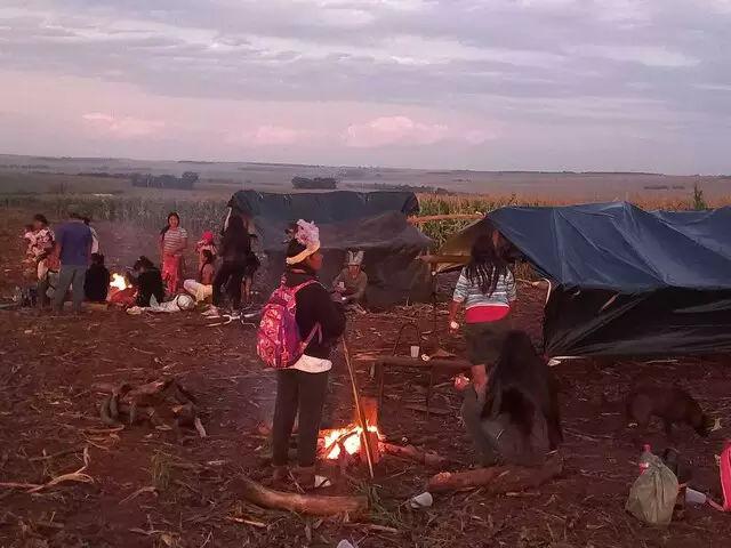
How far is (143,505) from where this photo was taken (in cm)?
623

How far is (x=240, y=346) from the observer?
39.1 feet

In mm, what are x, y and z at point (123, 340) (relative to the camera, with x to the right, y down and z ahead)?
(-3571, 988, 11977)

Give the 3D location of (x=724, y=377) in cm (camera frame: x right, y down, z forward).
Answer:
(483, 139, 1090)

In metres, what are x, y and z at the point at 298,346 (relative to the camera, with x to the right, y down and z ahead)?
(-0.49, 0.54, 5.98)

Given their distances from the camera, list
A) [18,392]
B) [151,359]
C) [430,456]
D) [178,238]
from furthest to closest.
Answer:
[178,238]
[151,359]
[18,392]
[430,456]

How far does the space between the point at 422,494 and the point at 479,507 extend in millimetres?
448

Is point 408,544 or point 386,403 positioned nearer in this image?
point 408,544

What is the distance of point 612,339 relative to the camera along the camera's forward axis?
10.7m

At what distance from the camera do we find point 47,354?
10.9 m

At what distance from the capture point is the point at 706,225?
12.4 metres

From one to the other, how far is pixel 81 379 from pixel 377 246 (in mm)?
6751

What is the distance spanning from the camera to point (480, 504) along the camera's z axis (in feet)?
20.6

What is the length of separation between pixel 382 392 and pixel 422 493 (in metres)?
2.68

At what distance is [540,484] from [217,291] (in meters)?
9.02

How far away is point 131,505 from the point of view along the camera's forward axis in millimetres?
6227

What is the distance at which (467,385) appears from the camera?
725cm

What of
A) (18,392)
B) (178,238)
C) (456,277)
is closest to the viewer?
(18,392)

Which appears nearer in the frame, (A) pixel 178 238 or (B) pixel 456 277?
(A) pixel 178 238

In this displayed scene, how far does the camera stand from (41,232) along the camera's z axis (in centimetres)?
1526

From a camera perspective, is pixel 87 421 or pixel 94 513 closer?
pixel 94 513

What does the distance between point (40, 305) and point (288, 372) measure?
9530 mm

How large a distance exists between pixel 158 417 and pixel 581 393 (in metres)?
5.20
